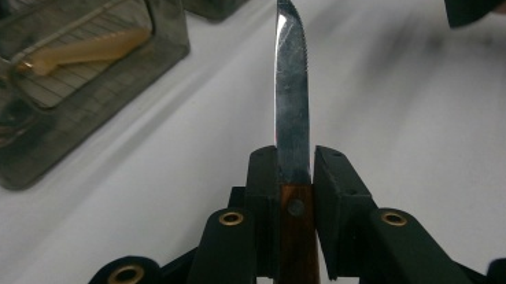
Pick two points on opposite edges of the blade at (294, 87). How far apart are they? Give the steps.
Physical size ≈ 1.1 cm
Edges: (276, 88), (307, 87)
Size in pixels = √((307 − 276)² + (88 − 87)²) = 31 px
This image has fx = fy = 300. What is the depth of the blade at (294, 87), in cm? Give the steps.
Depth = focal length × physical size ÷ size in pixels = 300 × 1.1 ÷ 31 = 10.6 cm
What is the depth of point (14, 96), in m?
0.131
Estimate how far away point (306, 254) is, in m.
0.079
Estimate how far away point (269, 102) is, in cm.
20.6
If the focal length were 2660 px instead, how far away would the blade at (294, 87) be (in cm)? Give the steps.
Depth = focal length × physical size ÷ size in pixels = 2660 × 1.1 ÷ 31 = 94.4 cm
